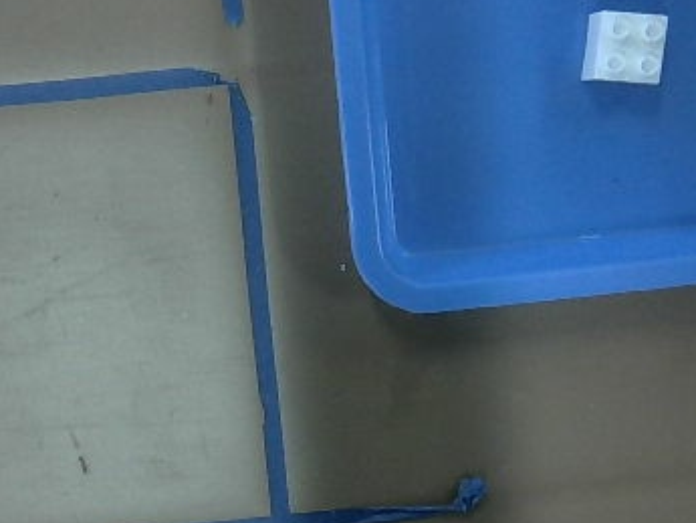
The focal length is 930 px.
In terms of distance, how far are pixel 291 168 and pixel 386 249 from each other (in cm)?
6.5

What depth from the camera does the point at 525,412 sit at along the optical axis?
50.7 centimetres

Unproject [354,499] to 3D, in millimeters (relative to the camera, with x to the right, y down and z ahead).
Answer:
(3, 130, 508)

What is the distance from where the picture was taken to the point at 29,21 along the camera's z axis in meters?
0.454

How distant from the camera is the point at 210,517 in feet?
1.649

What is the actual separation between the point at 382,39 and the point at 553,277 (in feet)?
0.477

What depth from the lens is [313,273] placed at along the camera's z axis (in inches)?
19.12

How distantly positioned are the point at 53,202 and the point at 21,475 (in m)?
0.148

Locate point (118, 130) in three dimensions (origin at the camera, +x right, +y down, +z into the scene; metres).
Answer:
(-0.116, -0.066, 0.466)

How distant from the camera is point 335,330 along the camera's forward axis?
19.35 inches

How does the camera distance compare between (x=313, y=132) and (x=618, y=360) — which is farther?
(x=618, y=360)

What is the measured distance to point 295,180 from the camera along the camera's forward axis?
0.477 m

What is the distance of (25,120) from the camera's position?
1.512ft

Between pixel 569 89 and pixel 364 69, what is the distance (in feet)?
0.367

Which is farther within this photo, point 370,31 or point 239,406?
point 239,406

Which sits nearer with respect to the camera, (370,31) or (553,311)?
(370,31)

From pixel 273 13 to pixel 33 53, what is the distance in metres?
0.121

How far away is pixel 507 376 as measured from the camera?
0.503 m

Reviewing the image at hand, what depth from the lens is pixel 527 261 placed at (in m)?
0.478

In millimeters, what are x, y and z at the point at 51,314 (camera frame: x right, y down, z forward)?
(-154, 27, 477)

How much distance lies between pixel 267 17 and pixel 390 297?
152mm
